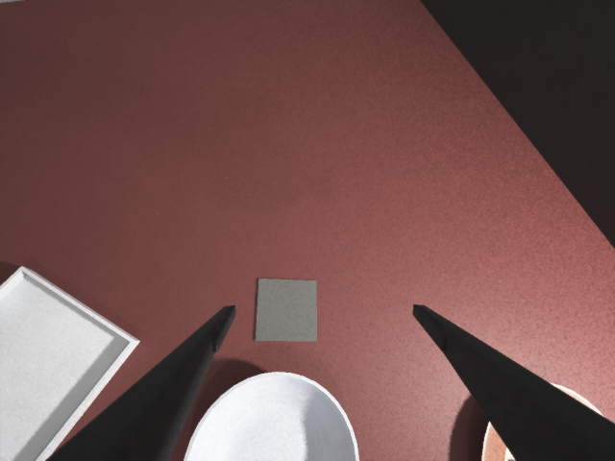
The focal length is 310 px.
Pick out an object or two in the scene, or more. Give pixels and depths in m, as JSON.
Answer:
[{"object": "tile", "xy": [286, 310], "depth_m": 0.327}, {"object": "tray", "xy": [50, 363], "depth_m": 0.272}]

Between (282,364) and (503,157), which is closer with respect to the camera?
(282,364)

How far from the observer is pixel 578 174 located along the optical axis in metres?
0.451

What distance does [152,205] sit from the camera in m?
0.343

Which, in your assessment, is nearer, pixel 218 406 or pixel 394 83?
pixel 218 406

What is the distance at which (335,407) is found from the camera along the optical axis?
275 millimetres

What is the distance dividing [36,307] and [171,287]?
0.116 m

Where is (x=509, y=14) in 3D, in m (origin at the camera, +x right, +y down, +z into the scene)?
(0.298, -0.318, 0.455)

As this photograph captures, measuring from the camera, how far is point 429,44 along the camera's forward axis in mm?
534

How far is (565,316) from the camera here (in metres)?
0.391

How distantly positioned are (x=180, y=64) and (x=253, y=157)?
6.78 inches

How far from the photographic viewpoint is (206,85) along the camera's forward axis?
41.5cm

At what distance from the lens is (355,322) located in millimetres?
338

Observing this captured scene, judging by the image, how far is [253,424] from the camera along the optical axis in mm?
283

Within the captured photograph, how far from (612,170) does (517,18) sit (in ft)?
0.827

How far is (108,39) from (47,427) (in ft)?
1.471

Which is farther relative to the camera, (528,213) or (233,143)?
(528,213)

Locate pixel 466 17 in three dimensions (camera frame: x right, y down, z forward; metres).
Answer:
(0.263, -0.352, 0.511)
